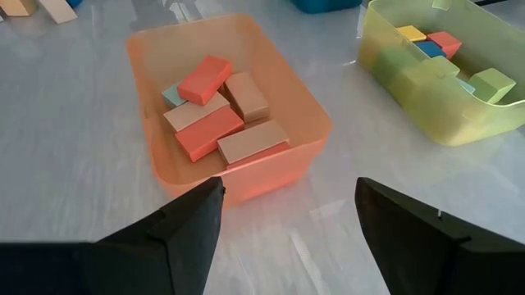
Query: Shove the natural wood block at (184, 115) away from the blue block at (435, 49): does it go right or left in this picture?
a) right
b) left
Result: b
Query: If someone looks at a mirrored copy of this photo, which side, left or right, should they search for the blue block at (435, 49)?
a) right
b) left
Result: b
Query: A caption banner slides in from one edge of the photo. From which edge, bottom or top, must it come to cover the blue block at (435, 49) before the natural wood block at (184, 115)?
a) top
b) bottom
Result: a
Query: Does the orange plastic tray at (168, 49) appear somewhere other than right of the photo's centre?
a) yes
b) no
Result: a
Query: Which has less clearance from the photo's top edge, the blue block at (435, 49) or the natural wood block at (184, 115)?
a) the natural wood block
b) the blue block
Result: b
